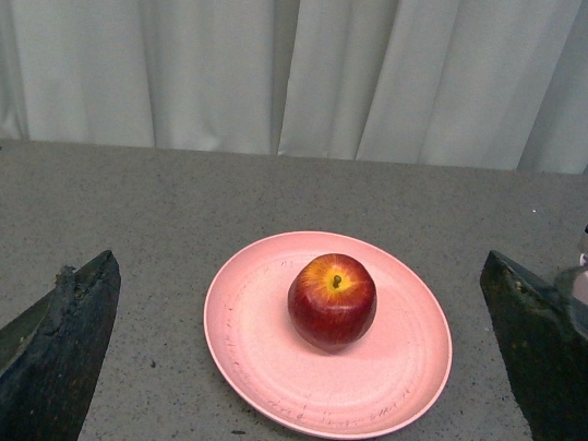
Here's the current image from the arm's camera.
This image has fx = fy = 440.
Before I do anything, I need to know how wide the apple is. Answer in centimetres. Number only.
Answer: 8.3
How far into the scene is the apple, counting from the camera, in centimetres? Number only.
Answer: 37.0
